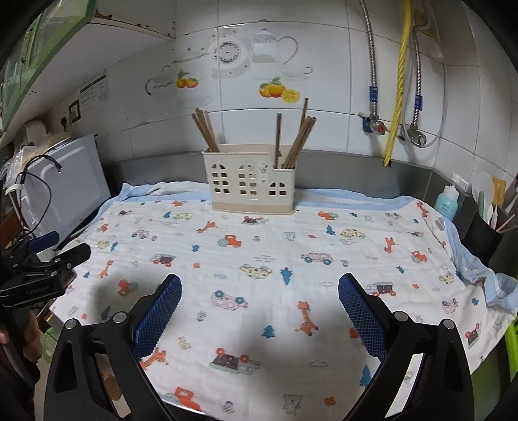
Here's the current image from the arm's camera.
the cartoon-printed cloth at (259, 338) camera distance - 218 millimeters
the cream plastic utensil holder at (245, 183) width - 189 millimeters
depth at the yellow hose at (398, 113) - 364 millimeters
